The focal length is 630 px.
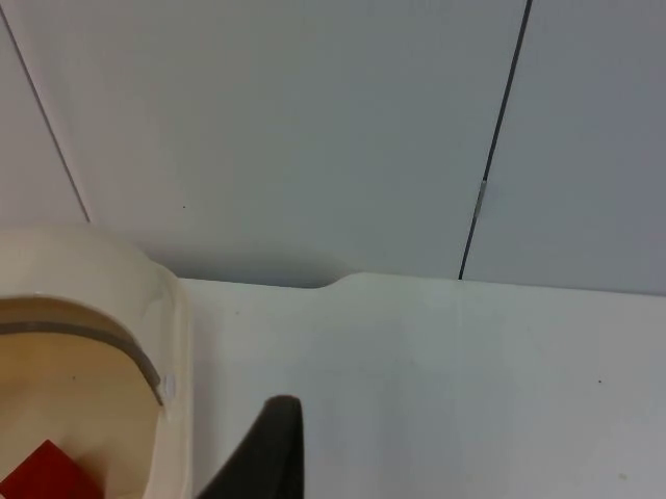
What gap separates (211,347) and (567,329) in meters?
0.367

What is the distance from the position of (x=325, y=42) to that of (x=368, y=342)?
30.1 cm

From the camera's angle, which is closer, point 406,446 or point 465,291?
point 406,446

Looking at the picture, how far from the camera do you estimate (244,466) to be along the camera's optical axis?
0.084 metres

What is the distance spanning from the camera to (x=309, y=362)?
63.2 cm

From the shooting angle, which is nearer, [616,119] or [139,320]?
[139,320]

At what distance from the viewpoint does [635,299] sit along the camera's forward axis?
686 millimetres

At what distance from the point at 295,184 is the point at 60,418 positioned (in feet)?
0.999

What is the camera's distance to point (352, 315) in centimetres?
67.2

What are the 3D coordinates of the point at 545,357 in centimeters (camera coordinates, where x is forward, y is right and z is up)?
(63.6, 21.3, -8.9)

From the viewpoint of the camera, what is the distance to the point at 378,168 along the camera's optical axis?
58.1 cm

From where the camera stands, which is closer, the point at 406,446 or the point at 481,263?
the point at 406,446

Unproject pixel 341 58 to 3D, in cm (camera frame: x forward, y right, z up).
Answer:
(49.4, 0.8, 16.3)

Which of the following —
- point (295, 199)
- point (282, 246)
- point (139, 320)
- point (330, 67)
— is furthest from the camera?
point (282, 246)

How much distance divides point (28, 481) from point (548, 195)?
1.639ft

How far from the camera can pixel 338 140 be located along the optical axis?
1.841 feet

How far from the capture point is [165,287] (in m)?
0.480

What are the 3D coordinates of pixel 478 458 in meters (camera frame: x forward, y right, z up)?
(0.563, 0.129, -0.169)

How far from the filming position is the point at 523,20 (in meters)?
0.448

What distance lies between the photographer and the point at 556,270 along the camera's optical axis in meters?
0.671

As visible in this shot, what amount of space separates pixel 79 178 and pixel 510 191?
419 mm

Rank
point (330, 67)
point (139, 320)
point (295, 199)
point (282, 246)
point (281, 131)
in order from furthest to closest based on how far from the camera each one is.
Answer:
1. point (282, 246)
2. point (295, 199)
3. point (281, 131)
4. point (330, 67)
5. point (139, 320)

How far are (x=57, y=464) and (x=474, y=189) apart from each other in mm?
425
